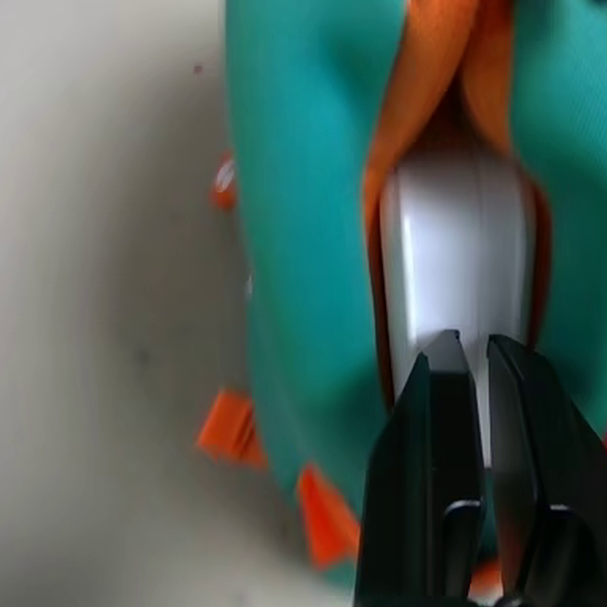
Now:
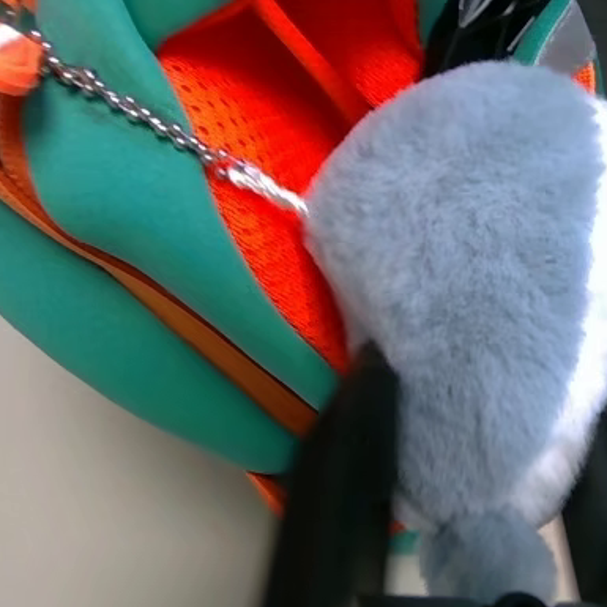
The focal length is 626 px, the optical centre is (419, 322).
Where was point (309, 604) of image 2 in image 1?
on the gripper
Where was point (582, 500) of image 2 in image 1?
on the gripper
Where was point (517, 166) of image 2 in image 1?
out of view
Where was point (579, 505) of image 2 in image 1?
on the gripper
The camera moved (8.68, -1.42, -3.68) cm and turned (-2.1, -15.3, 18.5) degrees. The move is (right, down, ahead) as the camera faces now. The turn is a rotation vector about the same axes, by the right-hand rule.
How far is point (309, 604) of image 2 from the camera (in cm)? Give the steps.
Same point in image 1: it moves with the camera, so can't triangulate
Depth ≈ 6.7 cm
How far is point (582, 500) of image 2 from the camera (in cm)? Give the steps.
Same point in image 1: it moves with the camera, so can't triangulate
Depth ≈ 8.9 cm
